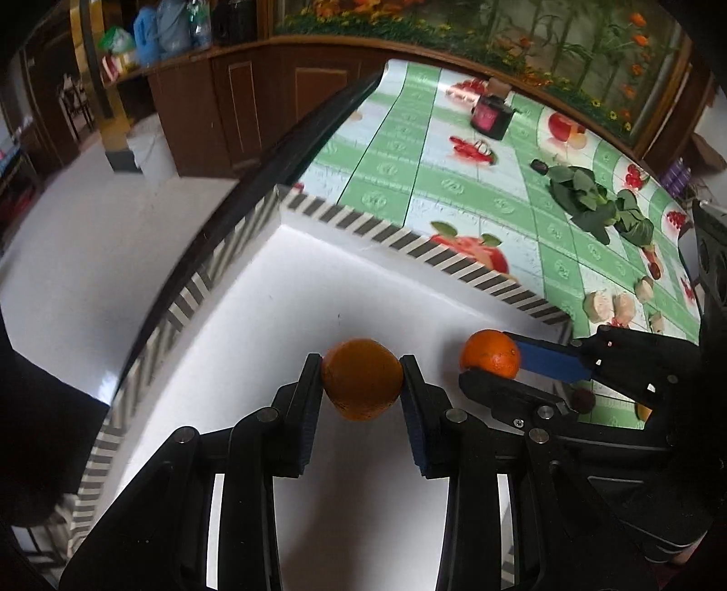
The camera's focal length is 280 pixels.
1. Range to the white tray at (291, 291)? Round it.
About 18 centimetres.
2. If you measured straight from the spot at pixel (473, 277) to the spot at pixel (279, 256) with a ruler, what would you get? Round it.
About 13 centimetres.
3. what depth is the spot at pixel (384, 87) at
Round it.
About 39 centimetres.
